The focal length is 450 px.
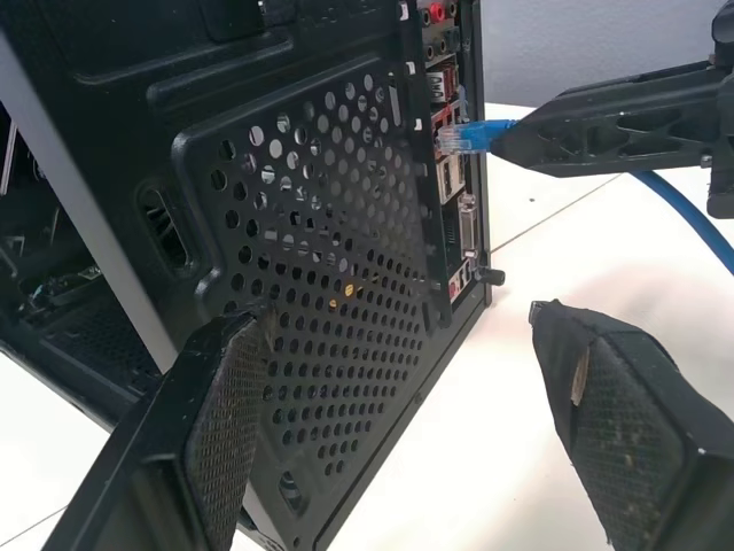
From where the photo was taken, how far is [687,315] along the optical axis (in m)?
0.26

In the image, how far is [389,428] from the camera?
21.5 cm

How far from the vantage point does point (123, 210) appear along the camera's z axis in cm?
9.8

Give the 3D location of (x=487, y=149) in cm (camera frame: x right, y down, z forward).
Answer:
(4.9, -5.3, 18.5)

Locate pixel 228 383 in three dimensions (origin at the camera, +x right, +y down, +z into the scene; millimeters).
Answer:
(-22, 17, 73)

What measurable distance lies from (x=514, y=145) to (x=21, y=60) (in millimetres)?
150

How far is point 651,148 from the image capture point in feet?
0.45

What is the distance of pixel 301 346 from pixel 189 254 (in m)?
0.05

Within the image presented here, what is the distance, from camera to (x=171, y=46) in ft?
0.33

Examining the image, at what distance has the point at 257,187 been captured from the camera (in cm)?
12.6

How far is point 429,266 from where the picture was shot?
0.22 metres

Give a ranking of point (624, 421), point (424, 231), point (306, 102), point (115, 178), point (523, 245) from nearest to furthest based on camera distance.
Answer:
point (624, 421) < point (115, 178) < point (306, 102) < point (424, 231) < point (523, 245)

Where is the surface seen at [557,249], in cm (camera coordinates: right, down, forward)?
(14.3, -2.3, 33.9)

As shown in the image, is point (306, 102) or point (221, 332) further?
point (306, 102)

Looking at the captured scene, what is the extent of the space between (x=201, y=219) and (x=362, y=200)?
0.07 meters

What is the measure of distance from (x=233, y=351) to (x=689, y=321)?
10.60 inches

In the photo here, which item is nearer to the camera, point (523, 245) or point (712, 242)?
point (712, 242)

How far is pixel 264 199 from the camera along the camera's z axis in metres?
0.13

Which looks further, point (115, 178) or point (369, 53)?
point (369, 53)

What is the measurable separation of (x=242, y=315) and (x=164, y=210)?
33 mm

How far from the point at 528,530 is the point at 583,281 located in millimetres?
180

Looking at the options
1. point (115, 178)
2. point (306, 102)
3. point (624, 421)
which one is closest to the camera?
point (624, 421)

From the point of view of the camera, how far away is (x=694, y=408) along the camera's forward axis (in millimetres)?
60
